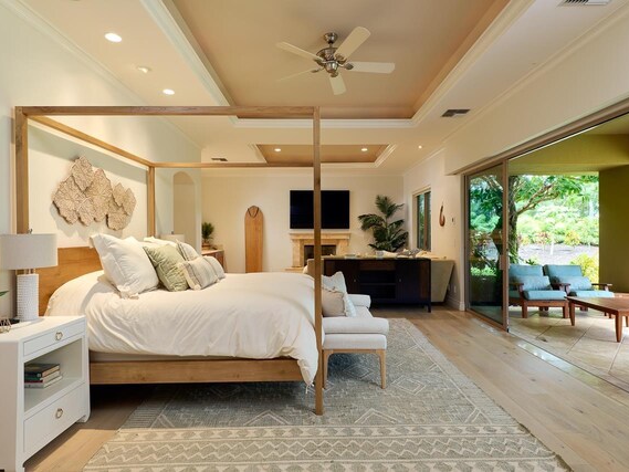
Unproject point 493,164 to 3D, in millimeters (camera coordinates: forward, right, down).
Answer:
(4604, 2443, -979)

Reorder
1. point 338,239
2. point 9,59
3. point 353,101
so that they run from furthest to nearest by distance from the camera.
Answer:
point 338,239, point 353,101, point 9,59

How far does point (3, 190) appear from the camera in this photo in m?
2.25

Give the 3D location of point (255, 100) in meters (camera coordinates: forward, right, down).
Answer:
(4.67, -0.80, -1.87)

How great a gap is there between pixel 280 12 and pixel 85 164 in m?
2.12

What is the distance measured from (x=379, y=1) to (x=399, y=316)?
4.01 metres

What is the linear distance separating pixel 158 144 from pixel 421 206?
5826mm

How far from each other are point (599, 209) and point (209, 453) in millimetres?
7252

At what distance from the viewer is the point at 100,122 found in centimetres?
323

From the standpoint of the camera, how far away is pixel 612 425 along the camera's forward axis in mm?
2220

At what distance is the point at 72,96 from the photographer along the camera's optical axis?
9.35 ft

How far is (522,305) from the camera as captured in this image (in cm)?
505

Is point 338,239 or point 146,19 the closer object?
point 146,19

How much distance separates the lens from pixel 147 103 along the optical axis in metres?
4.03

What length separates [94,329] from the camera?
2.34 m

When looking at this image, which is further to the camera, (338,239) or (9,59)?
(338,239)

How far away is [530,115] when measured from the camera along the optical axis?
340 cm

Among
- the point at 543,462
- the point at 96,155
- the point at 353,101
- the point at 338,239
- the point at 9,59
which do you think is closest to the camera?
the point at 543,462

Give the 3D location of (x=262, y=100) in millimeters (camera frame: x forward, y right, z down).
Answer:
(4672, -713, -1873)

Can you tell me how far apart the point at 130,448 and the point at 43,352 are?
2.47ft

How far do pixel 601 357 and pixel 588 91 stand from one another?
2639 millimetres

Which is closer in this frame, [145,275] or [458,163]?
[145,275]

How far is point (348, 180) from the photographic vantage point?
901 centimetres
